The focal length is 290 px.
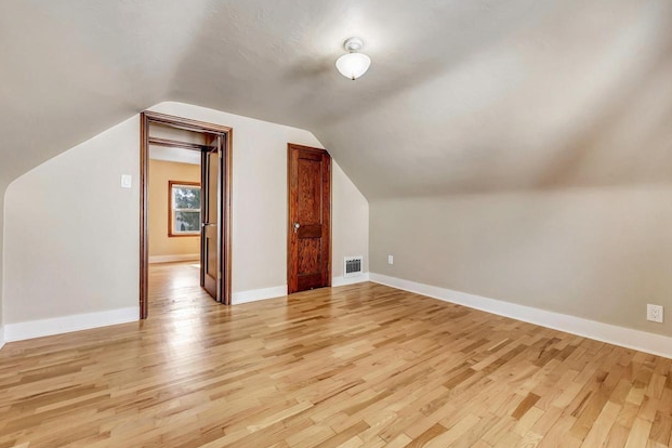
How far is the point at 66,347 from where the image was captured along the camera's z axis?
7.39 ft

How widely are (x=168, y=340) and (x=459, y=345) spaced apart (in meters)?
2.42

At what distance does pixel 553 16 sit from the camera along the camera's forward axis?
5.36 feet

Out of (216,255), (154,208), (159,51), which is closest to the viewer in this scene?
(159,51)

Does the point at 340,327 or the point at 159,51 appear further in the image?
the point at 340,327

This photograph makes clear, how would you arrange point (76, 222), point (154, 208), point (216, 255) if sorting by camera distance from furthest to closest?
point (154, 208)
point (216, 255)
point (76, 222)

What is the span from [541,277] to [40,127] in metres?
4.28

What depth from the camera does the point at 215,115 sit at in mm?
3258

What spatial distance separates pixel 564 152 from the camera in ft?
7.94

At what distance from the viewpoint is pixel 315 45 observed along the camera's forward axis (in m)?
1.99

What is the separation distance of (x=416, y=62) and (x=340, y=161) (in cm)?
218

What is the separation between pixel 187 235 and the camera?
727 cm

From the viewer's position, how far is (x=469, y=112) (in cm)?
247

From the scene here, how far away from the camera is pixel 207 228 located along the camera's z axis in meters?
4.00

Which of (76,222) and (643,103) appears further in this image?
(76,222)

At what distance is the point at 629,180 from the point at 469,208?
1.38 metres

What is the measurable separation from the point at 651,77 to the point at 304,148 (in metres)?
3.21

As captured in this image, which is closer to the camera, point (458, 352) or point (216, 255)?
point (458, 352)

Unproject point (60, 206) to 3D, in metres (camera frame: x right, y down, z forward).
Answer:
(-2.41, -0.15, 2.52)

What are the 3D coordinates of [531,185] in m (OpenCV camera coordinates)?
(1.93, -0.38, 2.87)

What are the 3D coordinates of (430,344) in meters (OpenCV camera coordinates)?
(0.78, 1.00, 2.39)

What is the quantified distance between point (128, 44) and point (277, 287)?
2859 mm

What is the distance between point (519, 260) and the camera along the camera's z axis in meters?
3.05
